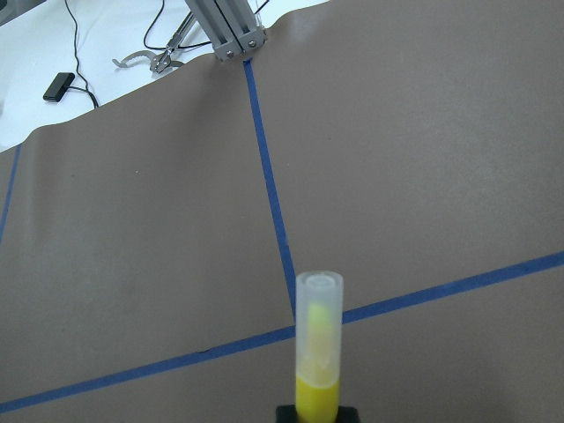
1. What distance is there between the surface at (501, 293) and the surface at (255, 137)?
29.7 centimetres
2. What is the depth value of the surface at (429, 95)?
41.3 centimetres
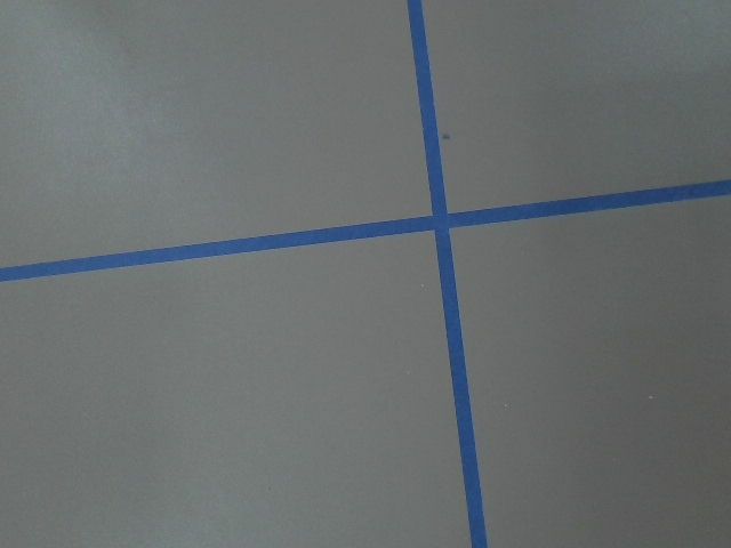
3. What distance is there between the surface at (554, 298) and the surface at (59, 443)?
36.2 centimetres
4. What is the depth value of the surface at (472, 98)?
36.8 centimetres
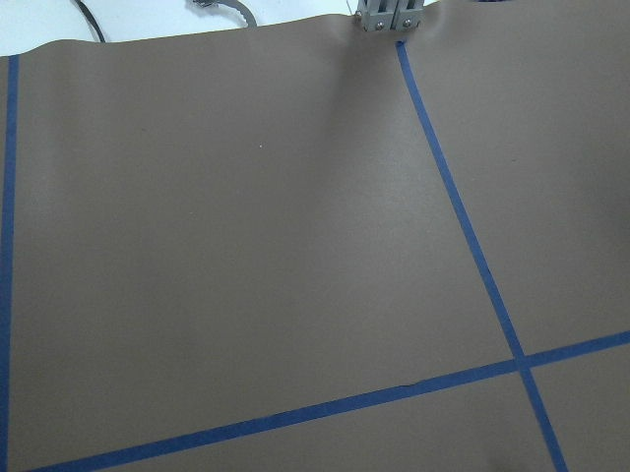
5. What distance is there between the surface at (123, 294) and the surface at (57, 25)?
44.4 centimetres
6. What is the depth value of the surface at (474, 25)?
52.6 centimetres
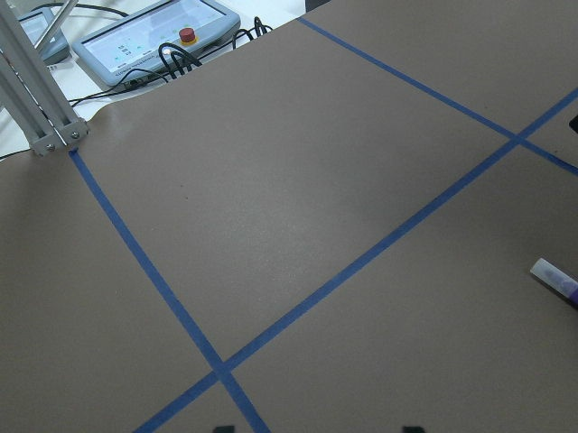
7. What distance is there between the surface at (219, 316) and the surface at (177, 270)?
6.9 centimetres
8. What is the depth value of the surface at (490, 255)?
38.4 centimetres
